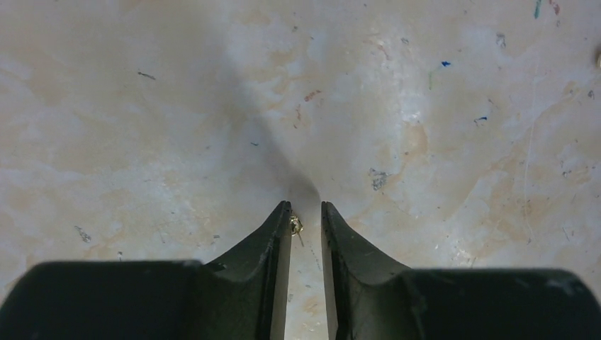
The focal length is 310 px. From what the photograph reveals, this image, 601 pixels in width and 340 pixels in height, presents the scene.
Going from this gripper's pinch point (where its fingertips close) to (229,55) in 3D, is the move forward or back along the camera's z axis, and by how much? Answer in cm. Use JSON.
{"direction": "back", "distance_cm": 1.8}

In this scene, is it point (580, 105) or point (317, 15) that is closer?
point (317, 15)

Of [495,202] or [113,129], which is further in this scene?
[495,202]

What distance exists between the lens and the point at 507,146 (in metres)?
0.15

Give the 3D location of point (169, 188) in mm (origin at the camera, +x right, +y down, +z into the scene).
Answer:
(-68, 9, 151)

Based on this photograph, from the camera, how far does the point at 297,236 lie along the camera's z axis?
0.543 ft

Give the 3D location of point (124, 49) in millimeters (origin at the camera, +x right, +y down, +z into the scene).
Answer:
(-76, -51, 128)

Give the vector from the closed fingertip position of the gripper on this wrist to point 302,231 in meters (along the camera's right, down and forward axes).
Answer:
(-0.001, 0.014, 0.016)

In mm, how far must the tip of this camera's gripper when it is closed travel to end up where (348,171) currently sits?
29

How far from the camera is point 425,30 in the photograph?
0.434 ft

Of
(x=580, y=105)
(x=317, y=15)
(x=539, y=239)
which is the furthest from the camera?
(x=539, y=239)

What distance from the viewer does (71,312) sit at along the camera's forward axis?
0.099ft

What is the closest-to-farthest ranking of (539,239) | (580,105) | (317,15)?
(317,15)
(580,105)
(539,239)

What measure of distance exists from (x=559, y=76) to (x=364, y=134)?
0.315ft

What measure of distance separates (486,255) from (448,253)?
2.4 centimetres

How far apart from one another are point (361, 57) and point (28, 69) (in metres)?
0.14

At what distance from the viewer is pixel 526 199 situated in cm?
16.6

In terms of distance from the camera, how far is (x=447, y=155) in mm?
154

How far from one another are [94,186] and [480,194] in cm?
19.8

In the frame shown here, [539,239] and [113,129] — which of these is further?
[539,239]

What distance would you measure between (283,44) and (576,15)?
0.13m

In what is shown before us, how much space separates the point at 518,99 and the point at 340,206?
101 mm

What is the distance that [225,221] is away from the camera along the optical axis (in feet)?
0.52

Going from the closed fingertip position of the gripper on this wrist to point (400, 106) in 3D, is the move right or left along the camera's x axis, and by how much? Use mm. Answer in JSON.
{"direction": "right", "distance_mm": 45}

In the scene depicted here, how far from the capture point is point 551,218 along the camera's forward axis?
17.2cm

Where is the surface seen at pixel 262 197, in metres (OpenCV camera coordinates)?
(-0.022, 0.014, 0.156)

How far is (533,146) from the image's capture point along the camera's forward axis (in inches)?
6.12
